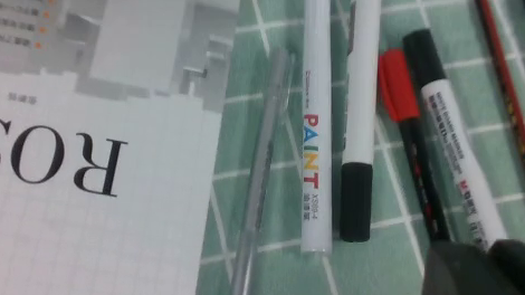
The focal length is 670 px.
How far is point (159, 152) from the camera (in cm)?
31.8
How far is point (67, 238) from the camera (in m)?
0.298
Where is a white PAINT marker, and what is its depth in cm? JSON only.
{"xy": [316, 124], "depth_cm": 33.8}
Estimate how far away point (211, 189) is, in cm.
33.2
